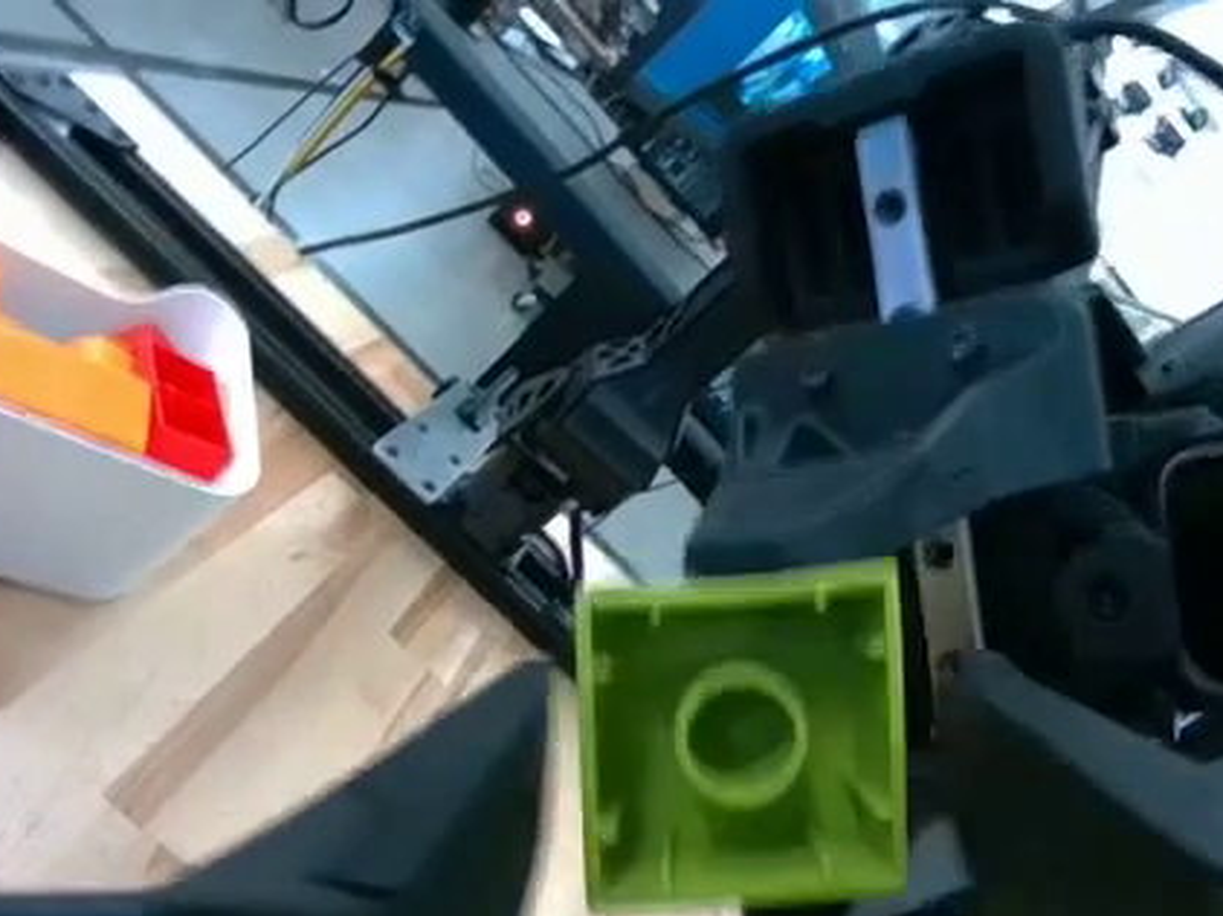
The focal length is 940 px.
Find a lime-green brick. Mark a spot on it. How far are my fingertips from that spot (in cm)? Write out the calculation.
Where the fingertips would meet: pixel (747, 695), depth: about 11.0 cm
Lime-green brick: pixel (740, 671), depth: about 10.3 cm
Forward = object depth - fingertip depth = 10.3 - 11.0 = -0.7 cm
Right of the fingertips: about -0.1 cm
Down from the fingertips: about -0.4 cm
Distance = sqrt(forward^2 + right^2 + down^2) = sqrt((-0.7)^2 + (-0.1)^2 + (-0.4)^2) = 0.8 cm
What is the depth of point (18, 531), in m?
0.338
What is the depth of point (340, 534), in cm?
53.1
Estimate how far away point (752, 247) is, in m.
0.173
